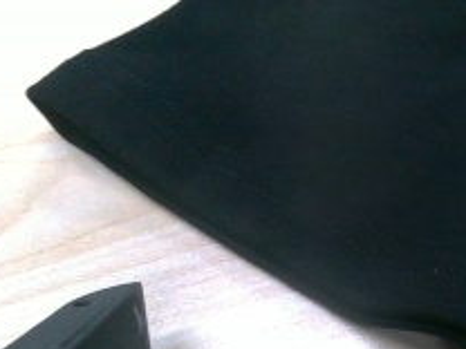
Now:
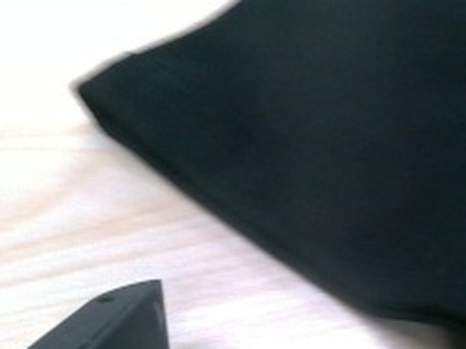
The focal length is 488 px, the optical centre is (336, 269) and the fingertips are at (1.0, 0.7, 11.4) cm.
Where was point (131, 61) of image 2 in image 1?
[85, 59]
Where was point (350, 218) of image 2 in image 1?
[336, 215]
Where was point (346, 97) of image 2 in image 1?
[326, 82]
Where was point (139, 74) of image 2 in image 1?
[95, 72]
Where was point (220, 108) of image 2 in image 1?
[189, 105]
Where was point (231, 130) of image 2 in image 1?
[202, 129]
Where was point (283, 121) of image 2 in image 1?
[258, 115]
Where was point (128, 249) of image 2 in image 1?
[97, 266]
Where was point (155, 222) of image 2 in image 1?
[125, 234]
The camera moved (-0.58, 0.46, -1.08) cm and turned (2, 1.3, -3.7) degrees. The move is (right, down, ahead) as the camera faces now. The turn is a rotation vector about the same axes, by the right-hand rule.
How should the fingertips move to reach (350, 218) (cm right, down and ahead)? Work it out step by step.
Match in image 1: (336, 215)
Lens distortion: small
Corrected for the turn = (336, 215) rotated by (-2, -1.3, 3.7) degrees = (328, 232)
Disparity in x = 328 − 350 = -22 px
Pixels from centre = 328 − 336 = -8 px
Depth = (focal length × move right − pixels from centre × move ahead) ÷ disparity = (488 × (-0.58) − (-8) × (-1.08)) ÷ (-22) = (-283.04 − 8.64) ÷ (-22) = -291.68 ÷ (-22) = 13.3 cm
Right of the camera = (x − centre x) × depth ÷ focal length = (350 − 336) × 13.3 ÷ 488 = 0.4 cm
Down from the camera = (y − centre y) × depth ÷ focal length = (218 − 269) × 13.3 ÷ 488 = -1.4 cm
From the fingertips = (right, down, depth) − fingertips = (0.4, -1.4, 13.3) − (1.0, 0.7, 11.4) = (-0.6, -2.1, 1.9) cm
Between the fingers? no
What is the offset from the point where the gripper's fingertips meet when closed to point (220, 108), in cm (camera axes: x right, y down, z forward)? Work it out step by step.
Match in image 1: (189, 105)
Lens distortion: small
Corrected for the turn = (189, 105) rotated by (-2, -1.3, 3.7) degrees = (189, 113)
Disparity in x = 189 − 220 = -31 px
Pixels from centre = 189 − 336 = -147 px
Depth = (focal length × move right − pixels from centre × move ahead) ÷ disparity = (488 × (-0.58) − (-147) × (-1.08)) ÷ (-31) = (-283.04 − 158.76) ÷ (-31) = -441.8 ÷ (-31) = 14.3 cm
Right of the camera = (x − centre x) × depth ÷ focal length = (220 − 336) × 14.3 ÷ 488 = -3.4 cm
Down from the camera = (y − centre y) × depth ÷ focal length = (108 − 269) × 14.3 ÷ 488 = -4.7 cm
From the fingertips = (right, down, depth) − fingertips = (-3.4, -4.7, 14.3) − (1.0, 0.7, 11.4) = (-4.4, -5.4, 2.9) cm
Between the fingers? no
